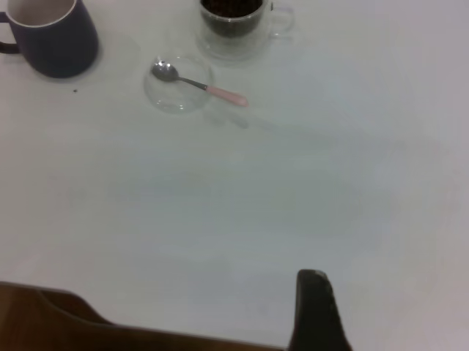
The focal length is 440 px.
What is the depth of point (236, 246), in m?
0.47
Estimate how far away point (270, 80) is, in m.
0.56
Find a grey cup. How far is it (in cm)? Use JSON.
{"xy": [50, 36], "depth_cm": 49.9}
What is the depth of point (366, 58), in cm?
57.2
